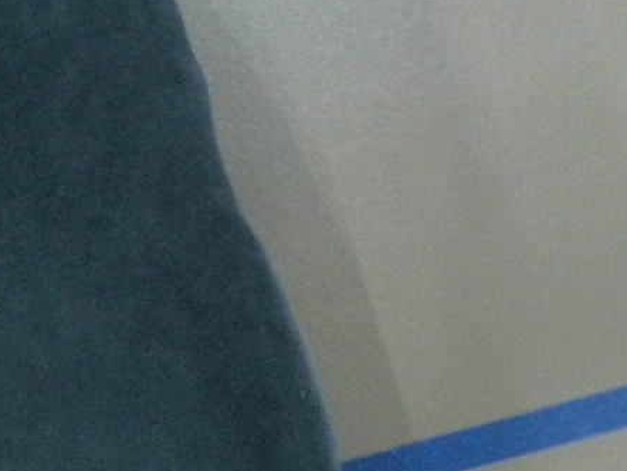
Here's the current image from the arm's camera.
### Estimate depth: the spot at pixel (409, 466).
6.5 inches

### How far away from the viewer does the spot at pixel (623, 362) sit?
6.6 inches

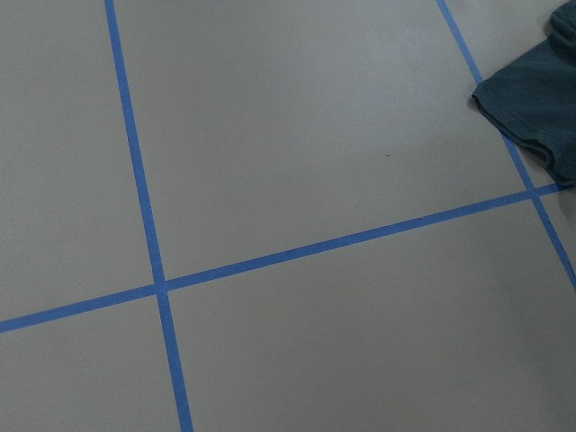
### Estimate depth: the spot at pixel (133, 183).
16.6 inches

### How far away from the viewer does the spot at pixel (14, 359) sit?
14.3 inches

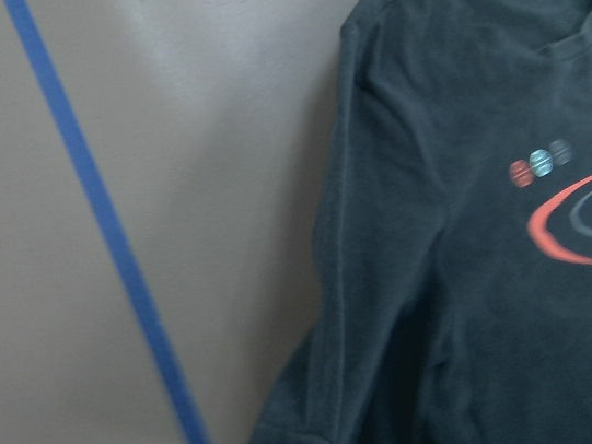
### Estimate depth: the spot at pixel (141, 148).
10.3 inches

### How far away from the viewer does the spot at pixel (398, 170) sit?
11.6 inches

